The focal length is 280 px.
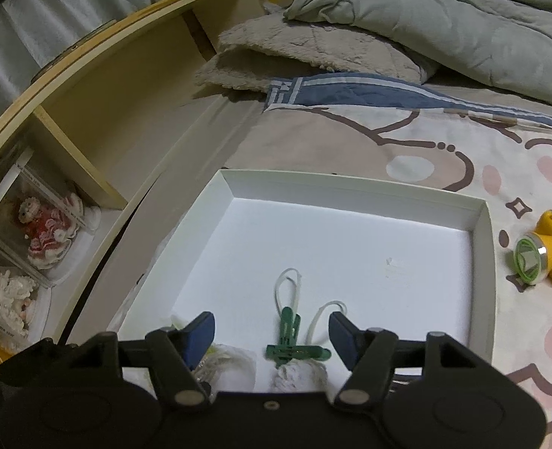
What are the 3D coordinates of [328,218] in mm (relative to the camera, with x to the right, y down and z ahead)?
(60, -7, 318)

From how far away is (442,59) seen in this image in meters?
0.406

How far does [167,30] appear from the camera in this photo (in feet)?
2.256

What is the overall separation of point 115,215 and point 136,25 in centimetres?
37.1

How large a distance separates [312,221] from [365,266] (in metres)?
0.084

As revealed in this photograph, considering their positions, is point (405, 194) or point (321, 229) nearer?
point (405, 194)

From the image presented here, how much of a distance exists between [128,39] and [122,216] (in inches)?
20.79

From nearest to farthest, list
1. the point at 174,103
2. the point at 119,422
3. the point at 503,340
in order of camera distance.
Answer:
1. the point at 119,422
2. the point at 503,340
3. the point at 174,103

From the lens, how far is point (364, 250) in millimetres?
280

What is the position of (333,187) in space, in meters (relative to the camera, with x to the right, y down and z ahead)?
(0.063, -0.041, 0.302)

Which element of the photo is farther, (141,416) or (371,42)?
(371,42)

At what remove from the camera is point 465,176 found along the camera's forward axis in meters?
0.294

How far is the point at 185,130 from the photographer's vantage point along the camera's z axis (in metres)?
0.556

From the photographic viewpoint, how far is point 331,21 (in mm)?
419

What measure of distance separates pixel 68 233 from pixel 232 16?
79.2 centimetres

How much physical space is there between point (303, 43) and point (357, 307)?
460mm

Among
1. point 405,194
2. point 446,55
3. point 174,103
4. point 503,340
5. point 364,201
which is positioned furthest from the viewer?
point 174,103

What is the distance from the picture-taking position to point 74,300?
375 mm

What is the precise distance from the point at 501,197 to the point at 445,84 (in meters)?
0.344

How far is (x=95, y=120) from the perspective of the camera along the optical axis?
0.582 m

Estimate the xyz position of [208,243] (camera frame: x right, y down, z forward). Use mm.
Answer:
(-83, 22, 344)

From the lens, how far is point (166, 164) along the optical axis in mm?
516

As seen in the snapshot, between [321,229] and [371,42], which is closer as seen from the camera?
[321,229]
